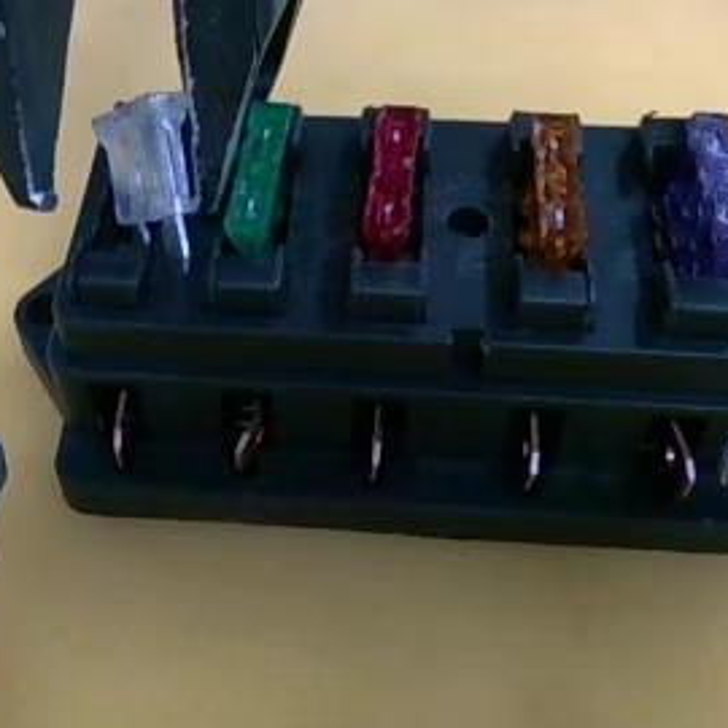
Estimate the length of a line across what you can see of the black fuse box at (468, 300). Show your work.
True size ≈ 5.1 cm
Edge pixels: (456, 534), (478, 122)
Apparent size = √((478 − 456)² + (534 − 122)²) = 413 px
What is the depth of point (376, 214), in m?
0.12
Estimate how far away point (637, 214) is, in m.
0.12
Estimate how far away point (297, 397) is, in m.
0.12
